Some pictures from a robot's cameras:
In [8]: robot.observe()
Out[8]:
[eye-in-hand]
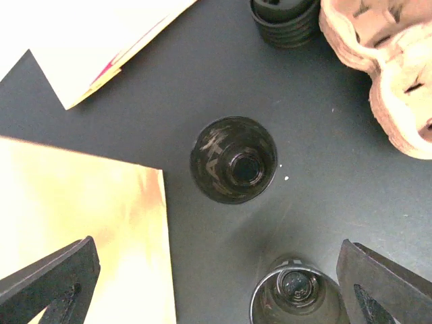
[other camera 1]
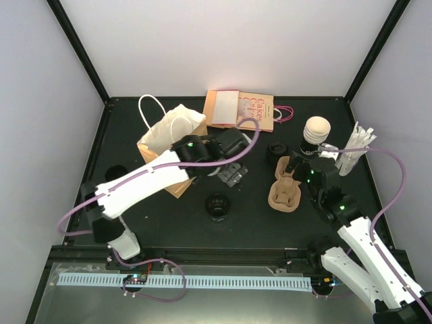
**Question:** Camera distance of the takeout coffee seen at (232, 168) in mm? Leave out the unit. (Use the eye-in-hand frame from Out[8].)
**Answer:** 352

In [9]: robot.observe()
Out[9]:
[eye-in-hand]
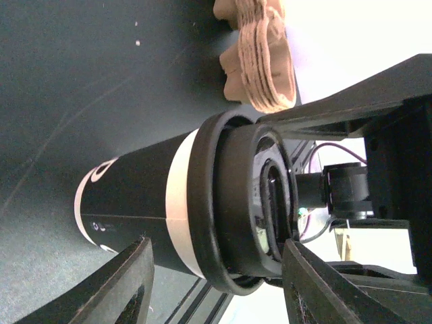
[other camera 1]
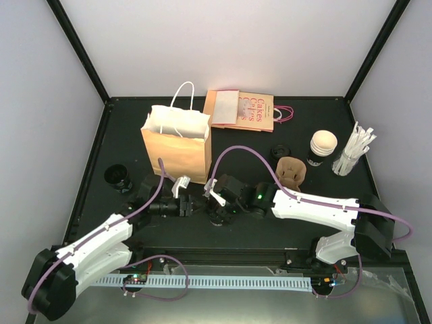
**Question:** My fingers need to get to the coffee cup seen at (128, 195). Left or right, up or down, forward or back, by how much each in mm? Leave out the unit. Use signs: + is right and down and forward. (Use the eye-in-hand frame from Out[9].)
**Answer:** [-43, -4, 33]

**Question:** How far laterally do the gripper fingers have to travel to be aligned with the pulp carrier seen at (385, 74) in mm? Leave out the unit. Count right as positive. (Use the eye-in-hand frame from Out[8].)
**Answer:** 158

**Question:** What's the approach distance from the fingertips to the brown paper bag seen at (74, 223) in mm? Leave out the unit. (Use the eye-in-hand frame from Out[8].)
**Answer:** 93

